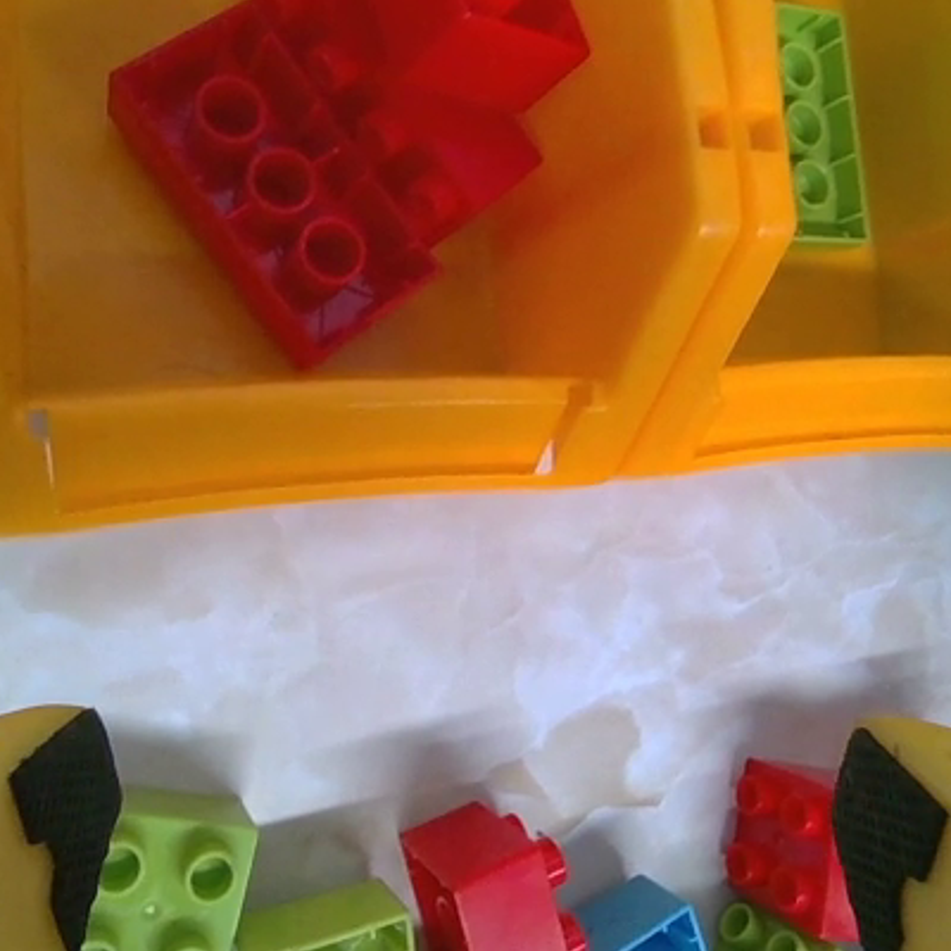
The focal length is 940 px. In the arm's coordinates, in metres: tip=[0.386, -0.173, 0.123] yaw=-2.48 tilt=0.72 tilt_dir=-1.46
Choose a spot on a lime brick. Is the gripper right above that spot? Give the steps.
Lime brick: at (814, 110)
Where the gripper would land: (248, 651)
Gap right in the picture ≈ 0.138 m
Gap up in the picture ≈ 0.136 m
Picture right, in the arm's axes = (cos(yaw), sin(yaw)) = (cos(-2.48), sin(-2.48)) = (-0.789, -0.614)
Picture up, in the arm's axes = (-sin(yaw), cos(yaw)) = (0.614, -0.789)
Move = gap right × picture right + gap up × picture up = 0.138 × (-0.789, -0.614) + 0.136 × (0.614, -0.789) = (-0.025, -0.192) m
New position = tip + move = (0.386, -0.173) + (-0.025, -0.192) = (0.361, -0.365) m
Distance to move = √((-0.025)² + (-0.192)²) = 0.194 m
Lined up (within 0.02 m)? 0.194 ≥ 0.02, so no
